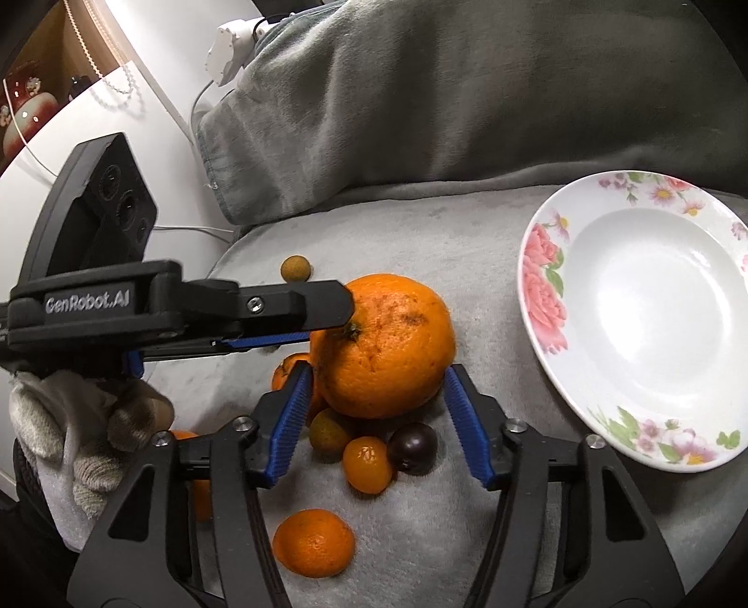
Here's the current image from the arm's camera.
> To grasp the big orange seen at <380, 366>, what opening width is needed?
2.5 in
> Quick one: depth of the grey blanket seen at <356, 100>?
7.9 in
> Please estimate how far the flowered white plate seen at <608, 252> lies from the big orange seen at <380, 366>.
5.7 in
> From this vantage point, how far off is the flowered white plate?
4.9 in
